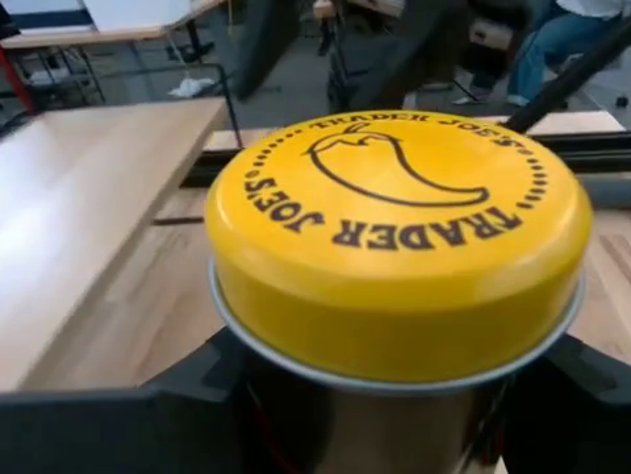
Which is more close to camera, pixel (x=33, y=179) or pixel (x=197, y=308)? Pixel (x=33, y=179)
Which is more close to camera, pixel (x=305, y=178) or pixel (x=84, y=96)? Pixel (x=305, y=178)
Which is more close to camera, pixel (x=91, y=286) or pixel (x=300, y=158)? Pixel (x=300, y=158)
